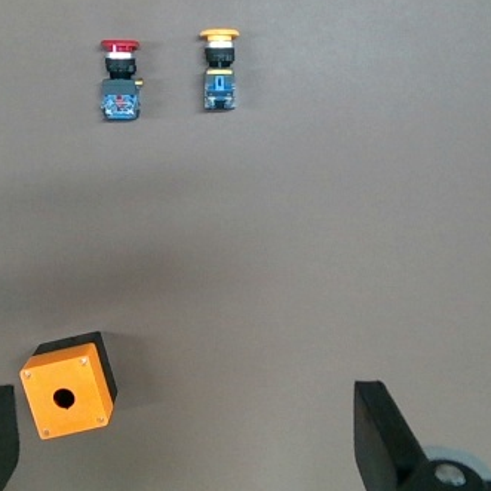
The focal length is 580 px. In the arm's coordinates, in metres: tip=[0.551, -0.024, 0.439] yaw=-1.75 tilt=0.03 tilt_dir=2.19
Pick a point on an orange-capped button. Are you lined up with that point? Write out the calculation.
Orange-capped button: at (220, 70)
Where the gripper would land: (216, 184)
Gap right in the picture ≈ 0.004 m
Gap up in the picture ≈ 0.116 m
Picture right, in the arm's axes = (cos(yaw), sin(yaw)) = (cos(-1.75), sin(-1.75)) = (-0.178, -0.984)
Picture up, in the arm's axes = (-sin(yaw), cos(yaw)) = (0.984, -0.178)
Move = gap right × picture right + gap up × picture up = 0.004 × (-0.178, -0.984) + 0.116 × (0.984, -0.178) = (0.113, -0.025) m
New position = tip + move = (0.551, -0.024) + (0.113, -0.025) = (0.664, -0.049) m
Length of the move = √(0.113² + (-0.025)²) = 0.116 m
Lined up (within 0.02 m)? 0.116 ≥ 0.02, so no
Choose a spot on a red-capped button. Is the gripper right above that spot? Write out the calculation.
Red-capped button: at (122, 79)
Where the gripper would land: (216, 184)
Gap right in the picture ≈ -0.092 m
Gap up in the picture ≈ 0.108 m
Picture right, in the arm's axes = (cos(yaw), sin(yaw)) = (cos(-1.75), sin(-1.75)) = (-0.178, -0.984)
Picture up, in the arm's axes = (-sin(yaw), cos(yaw)) = (0.984, -0.178)
Move = gap right × picture right + gap up × picture up = -0.092 × (-0.178, -0.984) + 0.108 × (0.984, -0.178) = (0.123, 0.071) m
New position = tip + move = (0.551, -0.024) + (0.123, 0.071) = (0.674, 0.047) m
Length of the move = √(0.123² + 0.071²) = 0.142 m
Lined up (within 0.02 m)? 0.142 ≥ 0.02, so no
